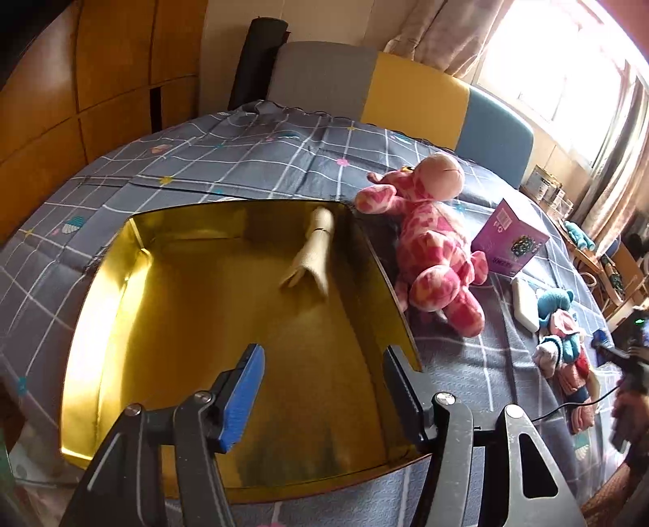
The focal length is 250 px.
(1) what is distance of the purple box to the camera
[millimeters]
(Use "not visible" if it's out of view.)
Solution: 301 millimeters
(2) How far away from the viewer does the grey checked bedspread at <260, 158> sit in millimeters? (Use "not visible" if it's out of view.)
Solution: 443 millimeters
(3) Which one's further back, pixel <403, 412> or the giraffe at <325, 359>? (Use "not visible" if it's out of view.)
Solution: not visible
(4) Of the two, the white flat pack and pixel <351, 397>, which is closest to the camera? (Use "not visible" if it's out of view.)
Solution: pixel <351, 397>
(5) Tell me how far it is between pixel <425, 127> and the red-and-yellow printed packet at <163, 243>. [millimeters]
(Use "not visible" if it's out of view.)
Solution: not visible
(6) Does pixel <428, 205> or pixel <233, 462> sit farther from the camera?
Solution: pixel <428, 205>
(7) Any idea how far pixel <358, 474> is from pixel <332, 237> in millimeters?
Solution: 234 millimeters
